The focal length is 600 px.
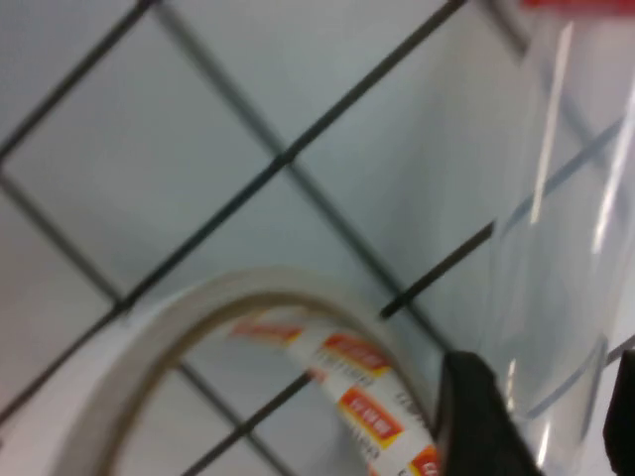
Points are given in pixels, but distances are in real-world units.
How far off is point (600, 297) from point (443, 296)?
34 millimetres

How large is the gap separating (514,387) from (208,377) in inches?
2.79

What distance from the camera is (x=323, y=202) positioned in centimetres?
13.2

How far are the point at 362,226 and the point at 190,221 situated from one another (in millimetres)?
39

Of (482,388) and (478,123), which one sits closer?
(482,388)

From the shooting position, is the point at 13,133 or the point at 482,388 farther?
the point at 13,133

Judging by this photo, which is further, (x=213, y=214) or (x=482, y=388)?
(x=213, y=214)

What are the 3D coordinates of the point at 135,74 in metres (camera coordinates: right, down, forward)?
(-0.039, -0.036, 0.128)

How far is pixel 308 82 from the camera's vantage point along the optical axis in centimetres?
12.7

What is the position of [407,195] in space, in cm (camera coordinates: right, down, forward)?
(1.9, -1.0, 13.2)

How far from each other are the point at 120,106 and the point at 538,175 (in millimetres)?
90

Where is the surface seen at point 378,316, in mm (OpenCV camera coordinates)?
(13, 17, 137)

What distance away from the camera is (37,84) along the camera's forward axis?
130 millimetres

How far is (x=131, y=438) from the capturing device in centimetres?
14.6

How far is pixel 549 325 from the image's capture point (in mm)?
136

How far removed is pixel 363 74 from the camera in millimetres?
126

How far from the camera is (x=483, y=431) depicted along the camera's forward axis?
83 mm

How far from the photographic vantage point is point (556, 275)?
133mm

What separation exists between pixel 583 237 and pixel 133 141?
0.326 feet

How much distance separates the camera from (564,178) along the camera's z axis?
0.129m

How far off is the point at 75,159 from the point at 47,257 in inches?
0.94
